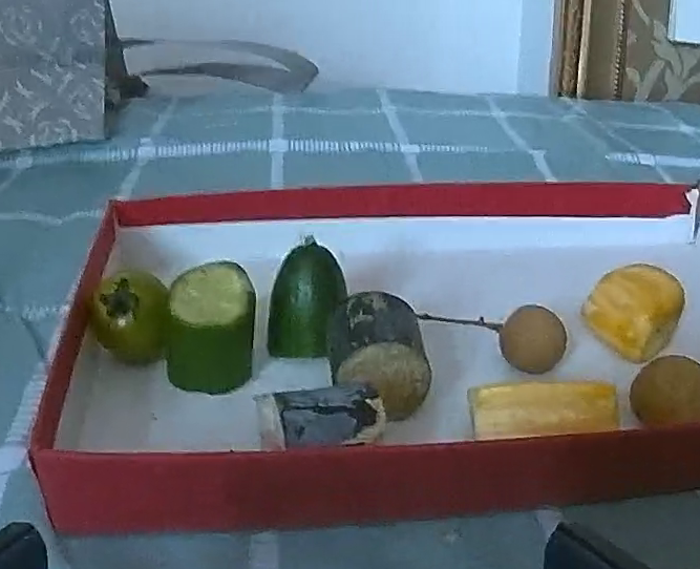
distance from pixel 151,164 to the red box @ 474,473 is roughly 36.0 centimetres
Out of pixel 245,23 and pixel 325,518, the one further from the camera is pixel 245,23.
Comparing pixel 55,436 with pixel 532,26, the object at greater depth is pixel 532,26.
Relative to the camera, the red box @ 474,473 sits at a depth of 22.1 centimetres.
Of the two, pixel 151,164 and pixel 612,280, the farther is pixel 151,164.
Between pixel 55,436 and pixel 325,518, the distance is 8.7 centimetres.
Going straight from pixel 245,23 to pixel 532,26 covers 30.9 centimetres.
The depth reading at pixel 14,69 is 51.8 centimetres.
